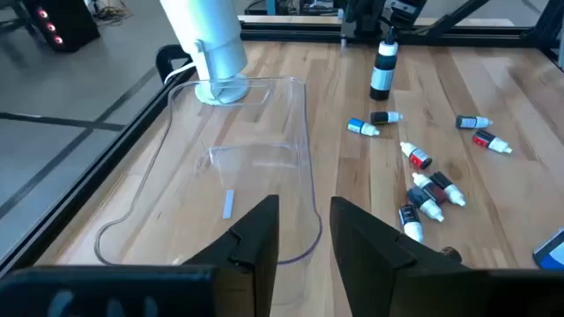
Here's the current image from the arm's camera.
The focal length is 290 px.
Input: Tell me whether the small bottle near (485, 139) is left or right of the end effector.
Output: Right.
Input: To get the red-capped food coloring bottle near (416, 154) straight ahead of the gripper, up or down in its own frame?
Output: Down.
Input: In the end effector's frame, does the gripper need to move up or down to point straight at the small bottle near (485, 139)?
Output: Down.
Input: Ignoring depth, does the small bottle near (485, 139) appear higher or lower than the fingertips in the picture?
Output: Higher.
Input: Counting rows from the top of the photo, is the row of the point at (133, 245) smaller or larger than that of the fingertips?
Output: Larger.
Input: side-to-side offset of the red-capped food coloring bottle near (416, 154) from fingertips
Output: Right by 16.8 cm.
